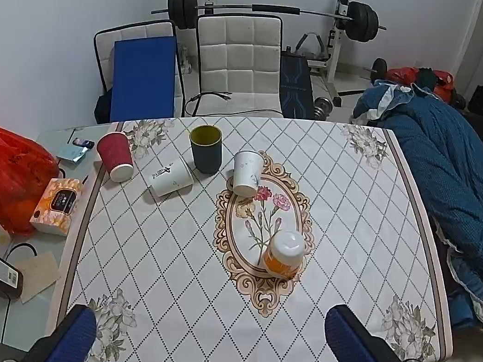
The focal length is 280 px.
Planning a pinch grasp on the red cup: how wide is it in millimeters? A rough figure will do. 72 millimetres
